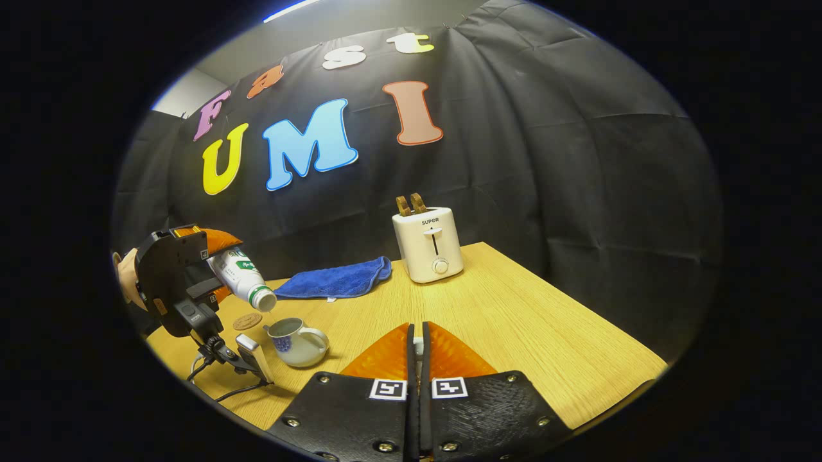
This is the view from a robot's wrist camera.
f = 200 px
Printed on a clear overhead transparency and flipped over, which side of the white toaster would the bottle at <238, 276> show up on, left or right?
right
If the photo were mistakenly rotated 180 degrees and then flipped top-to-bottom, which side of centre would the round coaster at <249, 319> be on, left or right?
right
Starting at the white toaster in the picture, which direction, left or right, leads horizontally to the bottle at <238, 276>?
left
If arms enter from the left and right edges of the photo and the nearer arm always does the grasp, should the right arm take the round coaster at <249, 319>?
no
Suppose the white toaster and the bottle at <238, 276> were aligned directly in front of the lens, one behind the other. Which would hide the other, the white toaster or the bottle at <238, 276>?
the bottle
